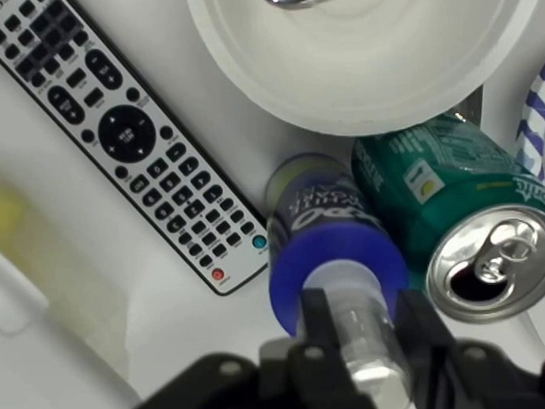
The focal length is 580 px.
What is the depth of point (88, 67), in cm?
28.8
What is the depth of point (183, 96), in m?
0.310
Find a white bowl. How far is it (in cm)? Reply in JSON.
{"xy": [357, 63], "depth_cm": 28.8}
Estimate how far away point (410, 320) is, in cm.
15.2
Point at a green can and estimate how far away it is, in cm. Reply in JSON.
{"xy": [469, 212], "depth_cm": 21.1}
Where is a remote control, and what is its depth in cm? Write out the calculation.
Location: (30, 24)
Opposite edges: (85, 154), (152, 92)
Size in pixels = sqrt((152 - 85)**2 + (154 - 92)**2) = 91 px
Physical size ~ 4.8 cm
Depth = focal length * physical size / size in pixels = 580 * 4.8 / 91 = 30.6 cm
